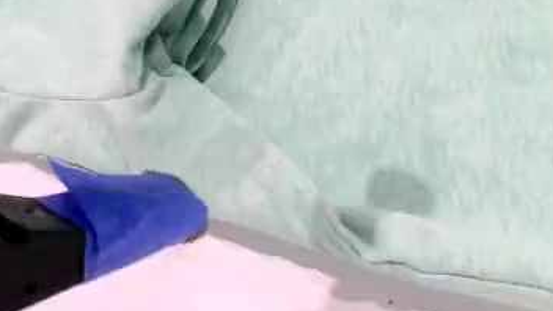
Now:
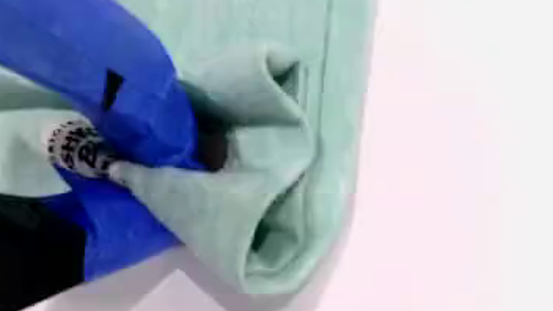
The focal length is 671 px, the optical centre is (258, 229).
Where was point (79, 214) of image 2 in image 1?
on the gripper
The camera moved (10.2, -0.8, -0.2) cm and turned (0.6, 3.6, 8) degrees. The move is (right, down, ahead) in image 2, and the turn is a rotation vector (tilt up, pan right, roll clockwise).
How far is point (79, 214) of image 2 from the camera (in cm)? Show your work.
Same point in image 1: it moves with the camera, so can't triangulate
Estimated depth ≈ 9.8 cm
